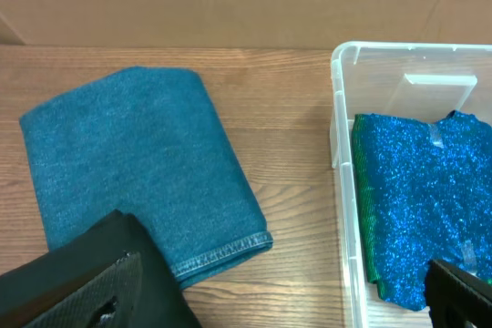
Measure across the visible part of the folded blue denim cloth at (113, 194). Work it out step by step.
Actual span ≈ 22.6 cm
Endpoints: (44, 226), (229, 143)
Apparent span = √((229 − 44)² + (226 − 143)²) = 203 px
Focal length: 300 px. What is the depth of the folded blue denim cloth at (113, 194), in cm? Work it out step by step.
Depth = focal length × actual span / apparent span = 300 × 22.6 / 203 = 33.4 cm
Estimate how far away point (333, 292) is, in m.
0.337
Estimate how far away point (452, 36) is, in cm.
48.6
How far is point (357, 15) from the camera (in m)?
0.459
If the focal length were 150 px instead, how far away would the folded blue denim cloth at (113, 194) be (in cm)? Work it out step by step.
Depth = focal length × actual span / apparent span = 150 × 22.6 / 203 = 16.7 cm
